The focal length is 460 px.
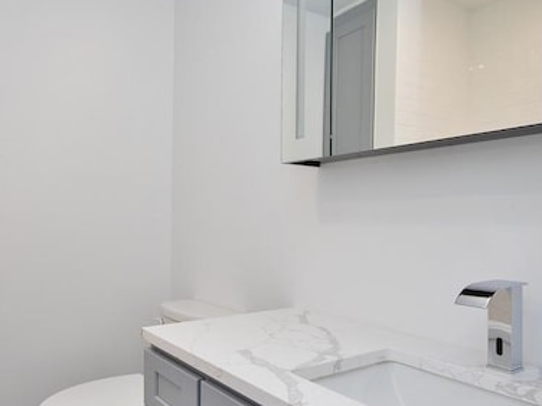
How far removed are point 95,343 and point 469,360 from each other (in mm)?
1639

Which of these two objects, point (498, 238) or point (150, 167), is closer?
point (498, 238)

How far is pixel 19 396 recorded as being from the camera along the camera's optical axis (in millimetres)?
1833

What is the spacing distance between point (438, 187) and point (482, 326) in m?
0.34

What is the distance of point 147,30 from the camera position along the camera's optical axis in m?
2.27

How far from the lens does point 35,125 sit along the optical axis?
1.92m

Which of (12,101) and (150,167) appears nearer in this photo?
(12,101)

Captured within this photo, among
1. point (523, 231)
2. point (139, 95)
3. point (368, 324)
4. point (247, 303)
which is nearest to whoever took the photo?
point (523, 231)

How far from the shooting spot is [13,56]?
1879 millimetres

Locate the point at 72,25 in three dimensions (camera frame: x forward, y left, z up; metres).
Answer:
(2.04, 0.91, 0.81)

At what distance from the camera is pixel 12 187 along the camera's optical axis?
6.08ft

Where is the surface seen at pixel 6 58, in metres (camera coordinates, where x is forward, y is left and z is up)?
(1.86, 1.13, 0.62)

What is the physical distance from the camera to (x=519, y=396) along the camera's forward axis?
0.87 metres

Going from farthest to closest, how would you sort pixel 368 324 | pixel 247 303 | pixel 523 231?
pixel 247 303 → pixel 368 324 → pixel 523 231

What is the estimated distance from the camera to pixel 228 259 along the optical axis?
6.25 ft

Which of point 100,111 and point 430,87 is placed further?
point 100,111

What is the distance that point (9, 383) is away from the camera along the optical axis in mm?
1812

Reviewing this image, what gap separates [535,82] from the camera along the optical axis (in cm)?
97

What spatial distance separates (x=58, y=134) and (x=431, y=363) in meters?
1.74

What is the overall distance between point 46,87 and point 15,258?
76 cm

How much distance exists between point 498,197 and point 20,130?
1792 millimetres

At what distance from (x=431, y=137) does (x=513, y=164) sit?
7.0 inches

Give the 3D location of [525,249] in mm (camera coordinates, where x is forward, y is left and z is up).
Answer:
(1035, -531, -101)
